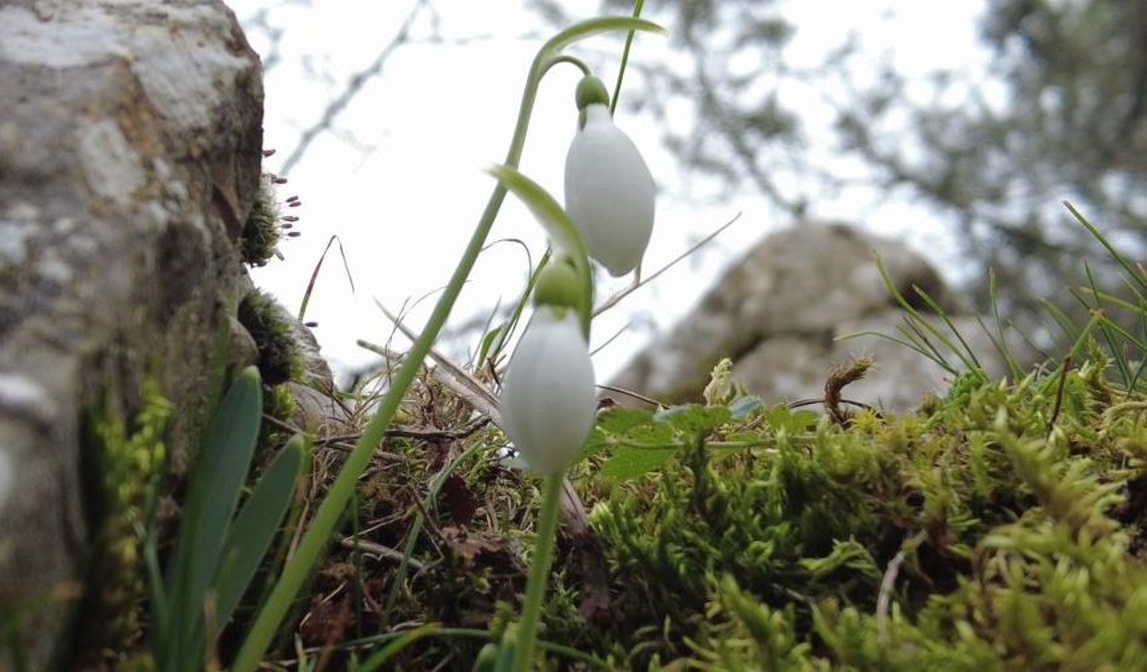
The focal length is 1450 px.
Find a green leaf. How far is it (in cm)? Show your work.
Pixel: (258, 526)
Endpoints: (215, 635), (300, 435)
Size in pixels = √((300 − 215)² + (635 − 435)²) = 217 px
Actual size ≈ 3.5 cm
Distance from the camera = focal length × actual size / size in pixels = 1450 × 3.5 / 217 = 23.4 cm
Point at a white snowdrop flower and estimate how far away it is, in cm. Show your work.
Pixel: (608, 187)
Endpoints: (587, 78), (624, 272)
Size in pixels = √((624 − 587)² + (272 − 78)²) = 197 px
Actual size ≈ 3.1 cm
Distance from the camera = focal length × actual size / size in pixels = 1450 × 3.1 / 197 = 22.8 cm
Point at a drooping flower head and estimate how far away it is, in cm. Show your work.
Pixel: (550, 379)
Endpoints: (544, 472), (560, 259)
Size in pixels = √((560 − 544)² + (472 − 259)²) = 214 px
Actual size ≈ 3.0 cm
Distance from the camera = focal length × actual size / size in pixels = 1450 × 3.0 / 214 = 20.3 cm
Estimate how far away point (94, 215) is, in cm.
21.8
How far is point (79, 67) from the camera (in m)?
0.234
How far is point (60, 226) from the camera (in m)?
0.214
